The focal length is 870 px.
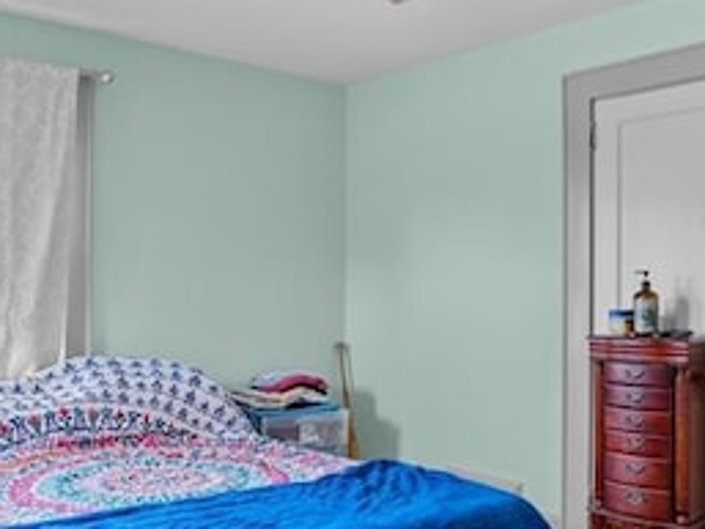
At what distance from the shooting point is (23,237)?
12.5 ft

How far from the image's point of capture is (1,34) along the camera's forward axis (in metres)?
3.89

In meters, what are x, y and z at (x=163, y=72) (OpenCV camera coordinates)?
(-1.00, -1.00, 4.52)

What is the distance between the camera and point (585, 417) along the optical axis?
421 centimetres

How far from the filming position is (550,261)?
441cm

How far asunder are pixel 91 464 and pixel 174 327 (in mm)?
1569

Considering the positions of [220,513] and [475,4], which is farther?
[475,4]

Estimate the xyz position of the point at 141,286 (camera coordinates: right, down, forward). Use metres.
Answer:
(-1.09, 0.11, 4.35)

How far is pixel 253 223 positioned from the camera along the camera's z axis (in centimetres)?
491

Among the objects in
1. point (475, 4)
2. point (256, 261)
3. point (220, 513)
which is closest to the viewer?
point (220, 513)

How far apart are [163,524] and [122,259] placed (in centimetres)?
225

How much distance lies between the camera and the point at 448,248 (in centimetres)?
484

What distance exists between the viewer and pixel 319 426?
456 cm

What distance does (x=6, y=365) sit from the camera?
3697 millimetres

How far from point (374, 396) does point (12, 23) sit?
2842mm

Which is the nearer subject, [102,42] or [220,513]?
[220,513]

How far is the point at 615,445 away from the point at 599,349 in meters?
0.40

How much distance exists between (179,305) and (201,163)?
2.57ft

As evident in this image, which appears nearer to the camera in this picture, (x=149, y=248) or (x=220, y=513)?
(x=220, y=513)

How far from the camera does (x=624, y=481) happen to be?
3.74 m

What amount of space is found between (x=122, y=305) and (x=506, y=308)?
6.40ft

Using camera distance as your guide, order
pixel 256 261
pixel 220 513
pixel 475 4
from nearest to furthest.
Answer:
pixel 220 513 → pixel 475 4 → pixel 256 261

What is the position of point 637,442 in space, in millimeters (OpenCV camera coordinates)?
(1136, 734, 3706)
